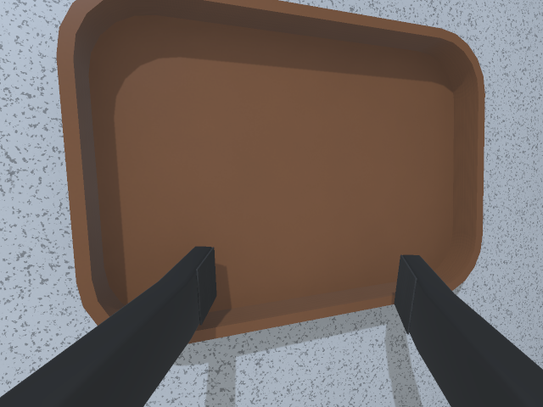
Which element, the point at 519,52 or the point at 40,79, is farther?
the point at 519,52

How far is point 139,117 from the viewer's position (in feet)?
0.407

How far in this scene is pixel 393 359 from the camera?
6.41 inches

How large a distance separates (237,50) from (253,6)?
19mm

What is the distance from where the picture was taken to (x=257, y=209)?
0.137 m

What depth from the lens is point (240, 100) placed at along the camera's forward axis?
5.20 inches

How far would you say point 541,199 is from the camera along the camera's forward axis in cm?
18.3

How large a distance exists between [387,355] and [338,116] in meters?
0.128

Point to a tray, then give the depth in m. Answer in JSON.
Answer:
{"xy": [266, 154], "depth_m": 0.136}

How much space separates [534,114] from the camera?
0.177 m

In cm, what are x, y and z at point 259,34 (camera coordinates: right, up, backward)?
(-0.4, 7.1, -13.2)

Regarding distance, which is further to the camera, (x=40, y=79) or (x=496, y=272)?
(x=496, y=272)

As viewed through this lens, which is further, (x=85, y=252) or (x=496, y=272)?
(x=496, y=272)

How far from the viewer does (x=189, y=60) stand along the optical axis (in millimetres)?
127

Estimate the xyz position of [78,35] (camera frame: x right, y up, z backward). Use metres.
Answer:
(-0.060, 0.054, -0.106)

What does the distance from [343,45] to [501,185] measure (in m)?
0.127

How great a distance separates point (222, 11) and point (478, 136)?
130mm

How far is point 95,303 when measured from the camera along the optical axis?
11.1 cm
